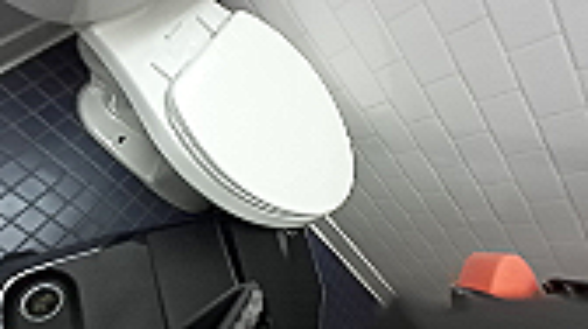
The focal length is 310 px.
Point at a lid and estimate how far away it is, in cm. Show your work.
Position in the image: (264, 113)
Opposite edges: (200, 56), (341, 197)
Apparent size = √((341 − 200)² + (197 − 56)²) = 199 px
True size ≈ 40.9 cm
Distance = focal length × true size ÷ apparent size = 310 × 40.9 ÷ 199 = 63.7 cm
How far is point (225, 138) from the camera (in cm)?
54.9
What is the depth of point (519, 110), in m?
0.615
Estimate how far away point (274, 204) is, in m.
0.592
